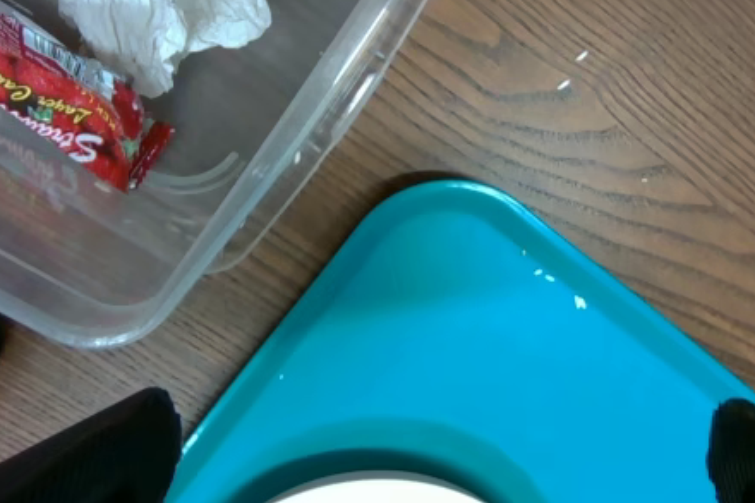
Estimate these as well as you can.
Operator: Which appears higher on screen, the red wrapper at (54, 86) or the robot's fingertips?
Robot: the red wrapper at (54, 86)
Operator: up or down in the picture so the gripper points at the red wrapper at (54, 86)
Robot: up
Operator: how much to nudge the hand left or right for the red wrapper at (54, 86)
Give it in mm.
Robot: 135mm to the left
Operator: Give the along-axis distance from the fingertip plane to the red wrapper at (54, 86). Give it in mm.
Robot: 121mm
